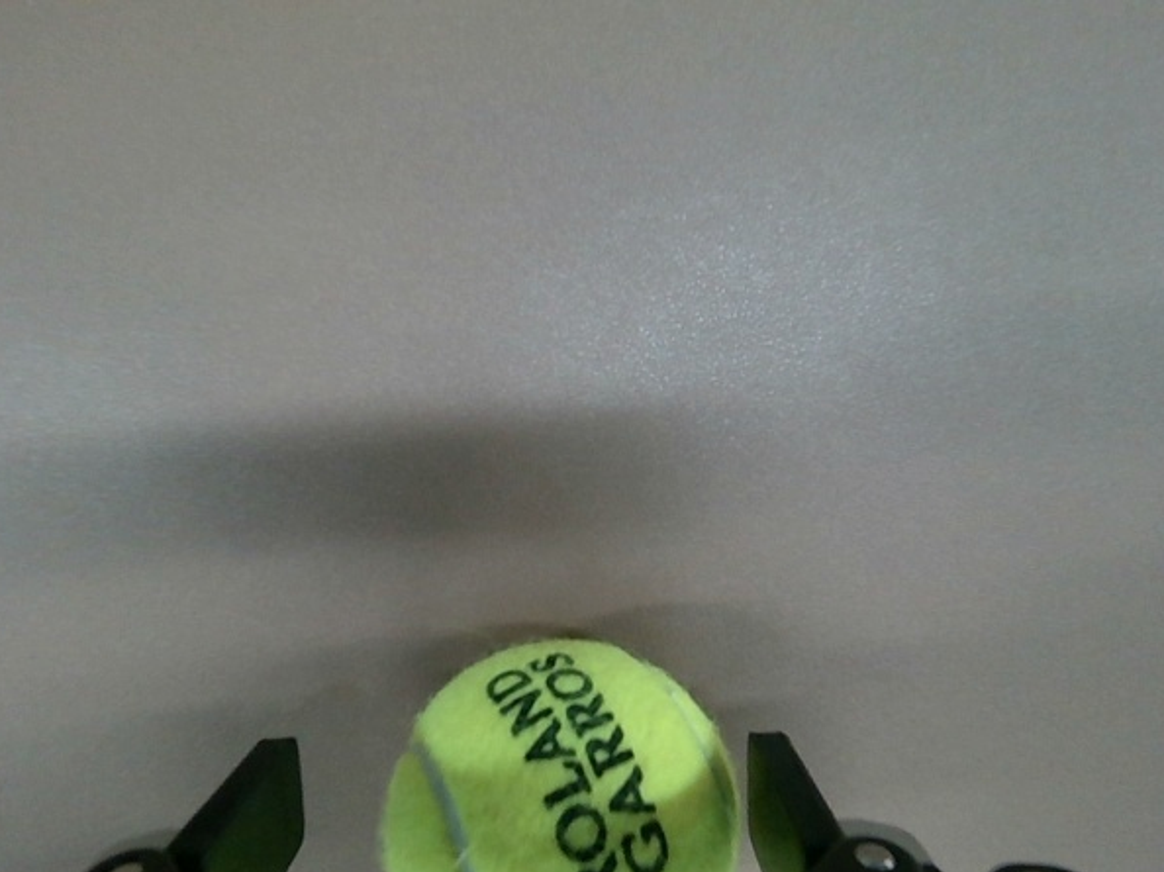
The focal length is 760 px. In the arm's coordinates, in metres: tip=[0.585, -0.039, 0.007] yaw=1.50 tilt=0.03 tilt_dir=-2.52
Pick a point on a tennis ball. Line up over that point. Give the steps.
Tennis ball: at (565, 792)
Where the gripper would land: (524, 749)
Error right in the picture ≈ 0.010 m
Error up in the picture ≈ 0.011 m (measured in the arm's xy plane; from this camera angle, the point appears below the landing spot)
Picture right, in the arm's axes = (cos(yaw), sin(yaw)) = (cos(1.50), sin(1.50)) = (0.071, 0.997)
Picture up, in the arm's axes = (-sin(yaw), cos(yaw)) = (-0.997, 0.071)
Move = error right × picture right + error up × picture up = 0.010 × (0.071, 0.997) + 0.011 × (-0.997, 0.071) = (-0.010, 0.011) m
Goal = tip + move = (0.585, -0.039) + (-0.010, 0.011) = (0.575, -0.028) m
Length of the move = √((-0.010)² + 0.011²) = 0.015 m
Lined up already (within 0.02 m)? 0.015 < 0.02, so yes
